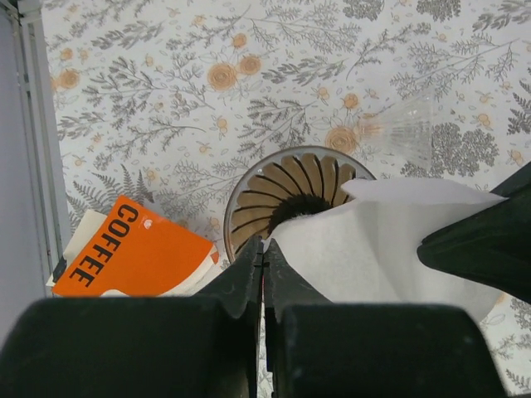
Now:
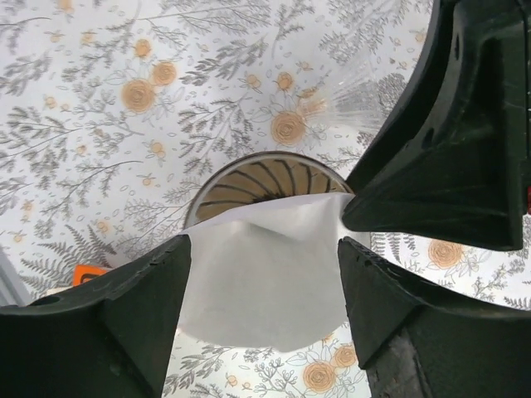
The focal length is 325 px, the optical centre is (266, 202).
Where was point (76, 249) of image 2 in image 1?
[121, 188]
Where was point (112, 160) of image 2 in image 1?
[180, 122]
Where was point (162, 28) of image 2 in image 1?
[261, 29]
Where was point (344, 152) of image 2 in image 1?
[386, 178]
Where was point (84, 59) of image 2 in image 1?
[189, 35]
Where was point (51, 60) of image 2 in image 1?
[162, 29]
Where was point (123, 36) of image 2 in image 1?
[227, 27]
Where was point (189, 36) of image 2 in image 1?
[281, 42]
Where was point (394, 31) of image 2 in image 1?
[461, 88]
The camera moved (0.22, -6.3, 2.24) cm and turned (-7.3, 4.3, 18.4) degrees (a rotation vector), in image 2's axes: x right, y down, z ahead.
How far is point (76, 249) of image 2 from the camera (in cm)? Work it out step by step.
Match in image 1: (121, 188)
Lens distortion: small
Without the rotation = (121, 188) rotated by (7.3, -4.3, -18.4) degrees = (87, 198)
Shift in y = 198 - 249 = -51 px
Pixels from centre = 198 - 202 = -4 px
Depth = (focal length · move down - pixels from centre · move ahead) / shift = (325 · (-6.3) - (-4) · 2.24) / (-51) = (-2047.5 - (-8.96)) / (-51) = -2038.54 / (-51) = 40.0 cm
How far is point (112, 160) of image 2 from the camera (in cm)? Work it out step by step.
Match in image 1: (180, 122)
Lens distortion: small
Without the rotation = (180, 122) rotated by (7.3, -4.3, -18.4) degrees = (121, 112)
Shift in y = 112 - 160 = -48 px
Pixels from centre = 112 - 202 = -90 px
Depth = (focal length · move down - pixels from centre · move ahead) / shift = (325 · (-6.3) - (-90) · 2.24) / (-48) = (-2047.5 - (-201.6)) / (-48) = -1845.9 / (-48) = 38.5 cm
